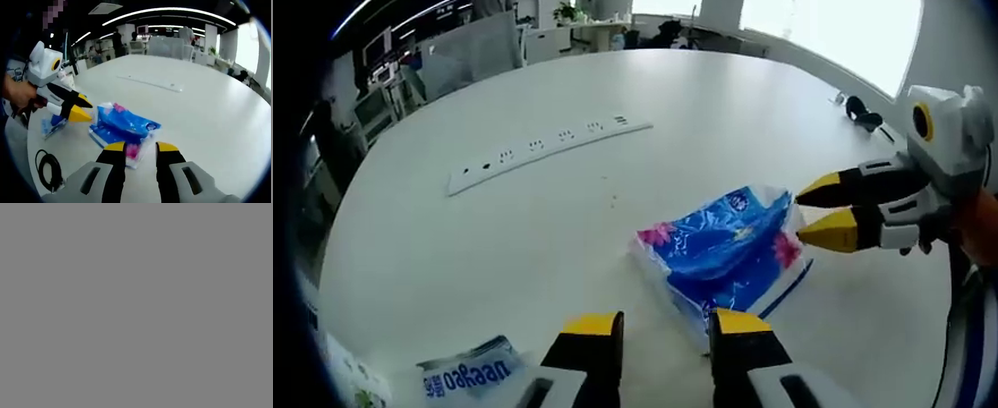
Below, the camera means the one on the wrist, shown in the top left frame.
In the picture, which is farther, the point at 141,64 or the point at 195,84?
the point at 141,64

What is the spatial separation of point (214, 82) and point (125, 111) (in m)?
0.469

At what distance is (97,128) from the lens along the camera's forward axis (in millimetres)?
177

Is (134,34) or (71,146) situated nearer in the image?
(71,146)

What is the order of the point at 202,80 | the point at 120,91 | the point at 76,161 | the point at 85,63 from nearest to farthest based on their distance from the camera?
the point at 76,161, the point at 120,91, the point at 202,80, the point at 85,63

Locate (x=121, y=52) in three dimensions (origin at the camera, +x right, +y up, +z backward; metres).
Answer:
(-0.729, 2.005, -3.131)

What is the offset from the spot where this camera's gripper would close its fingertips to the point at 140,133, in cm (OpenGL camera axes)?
(-1.0, 0.9, -0.6)

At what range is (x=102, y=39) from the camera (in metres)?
4.059

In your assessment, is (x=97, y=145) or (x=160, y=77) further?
(x=160, y=77)

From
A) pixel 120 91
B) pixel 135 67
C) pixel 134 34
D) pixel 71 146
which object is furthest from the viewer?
pixel 134 34

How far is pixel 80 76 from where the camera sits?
1.788ft

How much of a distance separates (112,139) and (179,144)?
0.433 ft

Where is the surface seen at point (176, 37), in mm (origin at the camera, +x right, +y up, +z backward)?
(1013, 1809, -1838)

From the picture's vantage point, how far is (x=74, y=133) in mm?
174

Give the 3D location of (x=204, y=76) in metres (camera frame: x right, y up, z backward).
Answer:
(0.370, 0.149, -0.397)

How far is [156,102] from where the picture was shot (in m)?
0.248

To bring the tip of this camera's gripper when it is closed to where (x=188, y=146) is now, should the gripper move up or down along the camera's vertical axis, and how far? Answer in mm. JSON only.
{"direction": "down", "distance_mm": 30}

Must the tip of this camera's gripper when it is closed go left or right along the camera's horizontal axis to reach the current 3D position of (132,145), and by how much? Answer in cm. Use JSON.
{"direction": "left", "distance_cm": 2.3}

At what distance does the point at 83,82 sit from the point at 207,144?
0.579m

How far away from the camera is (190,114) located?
0.203m

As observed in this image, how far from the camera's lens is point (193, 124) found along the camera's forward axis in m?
0.178

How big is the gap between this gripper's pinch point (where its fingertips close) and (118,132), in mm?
57

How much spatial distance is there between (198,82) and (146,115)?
1.030 ft

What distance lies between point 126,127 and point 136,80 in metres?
0.250

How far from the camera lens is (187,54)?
1399mm

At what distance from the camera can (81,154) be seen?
0.439ft

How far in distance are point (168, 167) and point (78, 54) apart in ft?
19.570
